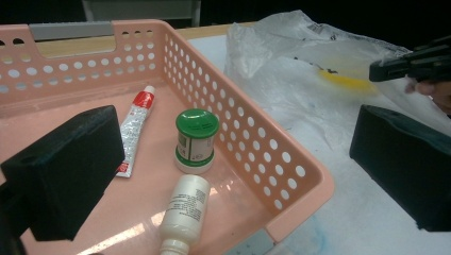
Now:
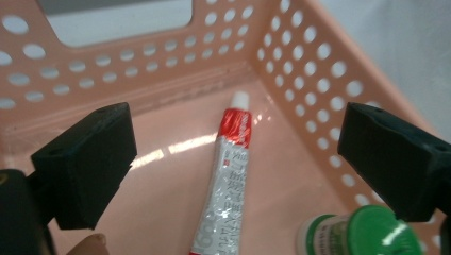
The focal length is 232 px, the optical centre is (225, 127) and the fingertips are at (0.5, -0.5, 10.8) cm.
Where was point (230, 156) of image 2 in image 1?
[135, 111]
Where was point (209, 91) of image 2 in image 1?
[133, 91]
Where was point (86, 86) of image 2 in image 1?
[52, 84]
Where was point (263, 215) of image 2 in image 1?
[156, 145]
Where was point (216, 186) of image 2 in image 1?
[123, 124]
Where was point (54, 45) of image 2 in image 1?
[36, 55]
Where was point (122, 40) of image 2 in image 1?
[75, 56]
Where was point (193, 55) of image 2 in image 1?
[121, 70]
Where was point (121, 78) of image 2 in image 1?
[75, 80]
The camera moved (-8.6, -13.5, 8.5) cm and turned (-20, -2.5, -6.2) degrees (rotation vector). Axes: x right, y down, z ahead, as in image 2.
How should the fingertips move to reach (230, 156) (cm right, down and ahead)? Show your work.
Same point in image 1: (135, 111)
Lens distortion: small
Without the rotation = (135, 111) rotated by (20, 2.5, 6.2) degrees = (145, 15)
Parallax in y = 15 - 156 = -141 px
Pixels from centre = 15 - 127 = -112 px
Depth = (focal length * move down - pixels from centre * move ahead) / parallax = (232 * (-13.5) - (-112) * 8.5) / (-141) = (-3132 - (-952)) / (-141) = -2180 / (-141) = 15.5 cm
Right of the camera = (x - centre x) * depth / focal length = (230 - 225) * 15.5 / 232 = 0.3 cm
Down from the camera = (y - centre y) * depth / focal length = (156 - 127) * 15.5 / 232 = 1.9 cm
Offset = (right, down, depth) - fingertips = (0.3, 1.9, 15.5) - (0.5, -0.5, 10.8) = (-0.2, 2.4, 4.7) cm
Would the fingertips close on that exact spot? no
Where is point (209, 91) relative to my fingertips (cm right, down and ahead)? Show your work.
Same point in image 1: (133, 91)
Lens distortion: small
Without the rotation = (133, 91) rotated by (20, 2.5, 6.2) degrees = (143, -10)
Parallax in y = -10 - 91 = -101 px
Pixels from centre = -10 - 127 = -137 px
Depth = (focal length * move down - pixels from centre * move ahead) / parallax = (232 * (-13.5) - (-137) * 8.5) / (-101) = (-3132 - (-1164.5)) / (-101) = -1967.5 / (-101) = 19.5 cm
Right of the camera = (x - centre x) * depth / focal length = (209 - 225) * 19.5 / 232 = -1.3 cm
Down from the camera = (y - centre y) * depth / focal length = (91 - 127) * 19.5 / 232 = -3.0 cm
Offset = (right, down, depth) - fingertips = (-1.3, -3.0, 19.5) - (0.5, -0.5, 10.8) = (-1.8, -2.5, 8.7) cm
Would the fingertips close on that exact spot? no
